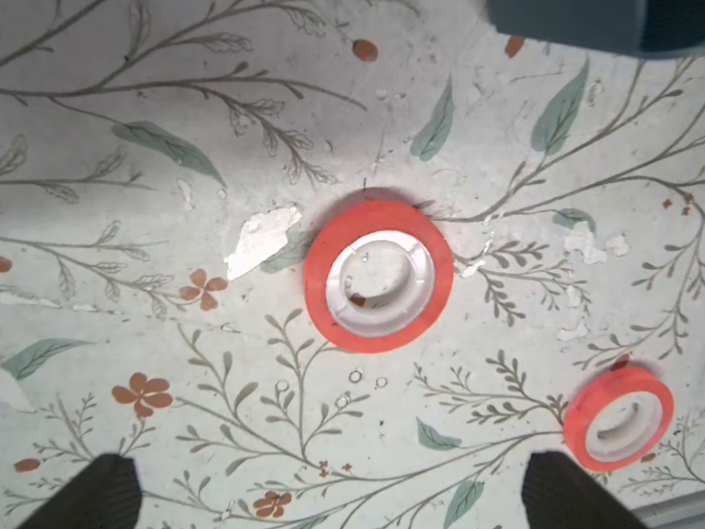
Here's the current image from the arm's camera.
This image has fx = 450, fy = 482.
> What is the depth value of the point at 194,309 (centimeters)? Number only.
15.9
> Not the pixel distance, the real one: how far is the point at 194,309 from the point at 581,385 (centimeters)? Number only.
17.3
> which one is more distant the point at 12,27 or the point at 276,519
point at 276,519
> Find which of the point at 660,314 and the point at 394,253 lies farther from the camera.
point at 660,314
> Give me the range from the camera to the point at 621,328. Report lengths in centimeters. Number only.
20.4
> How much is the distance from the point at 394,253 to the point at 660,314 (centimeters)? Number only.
12.9
